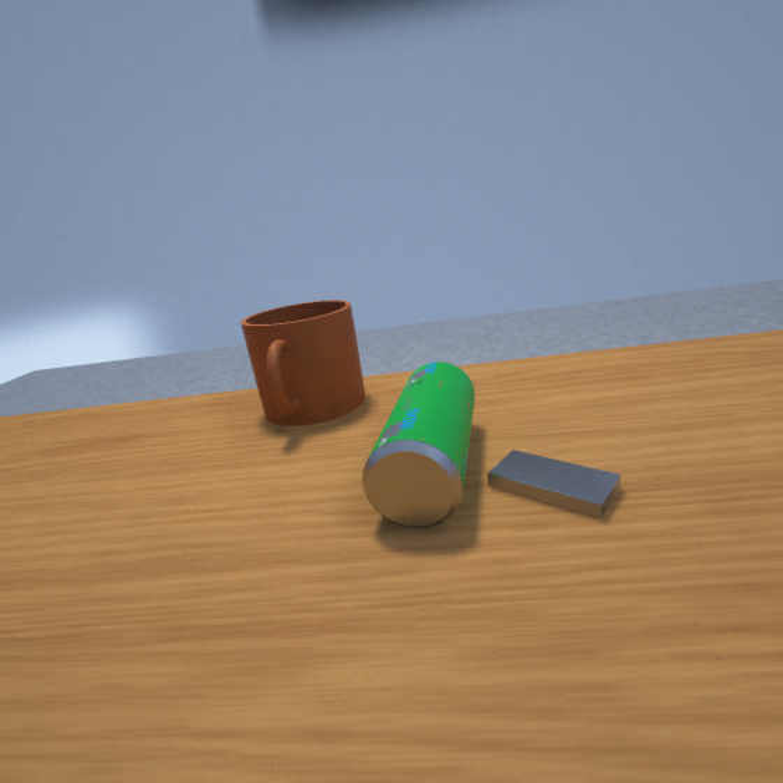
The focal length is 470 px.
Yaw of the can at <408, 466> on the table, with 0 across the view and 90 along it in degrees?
78
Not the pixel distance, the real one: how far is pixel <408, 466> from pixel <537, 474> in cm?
8.2
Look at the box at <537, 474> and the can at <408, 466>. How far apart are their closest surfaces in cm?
1.4
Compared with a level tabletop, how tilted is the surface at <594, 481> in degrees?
0
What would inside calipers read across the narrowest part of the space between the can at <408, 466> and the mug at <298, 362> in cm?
7.0
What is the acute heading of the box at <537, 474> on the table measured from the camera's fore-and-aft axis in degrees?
46
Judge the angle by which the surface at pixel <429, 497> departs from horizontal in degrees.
90
